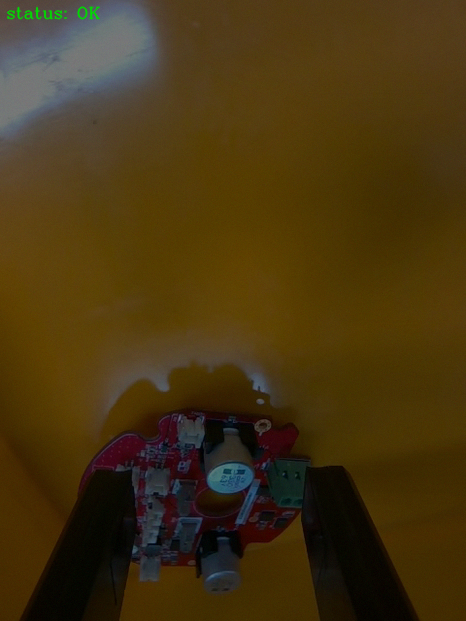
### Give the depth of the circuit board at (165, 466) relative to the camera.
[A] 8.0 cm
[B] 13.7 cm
B

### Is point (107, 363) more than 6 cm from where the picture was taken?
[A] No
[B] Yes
B

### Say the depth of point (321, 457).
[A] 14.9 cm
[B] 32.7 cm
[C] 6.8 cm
A

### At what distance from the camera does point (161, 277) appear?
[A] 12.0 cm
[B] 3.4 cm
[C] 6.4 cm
A

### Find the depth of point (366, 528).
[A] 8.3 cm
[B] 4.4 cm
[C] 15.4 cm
A

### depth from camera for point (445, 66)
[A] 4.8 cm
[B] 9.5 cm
B

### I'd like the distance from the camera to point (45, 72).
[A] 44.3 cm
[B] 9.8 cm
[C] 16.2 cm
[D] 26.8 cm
B

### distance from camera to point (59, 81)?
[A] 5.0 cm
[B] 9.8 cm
B

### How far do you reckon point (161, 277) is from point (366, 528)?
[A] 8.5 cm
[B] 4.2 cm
A

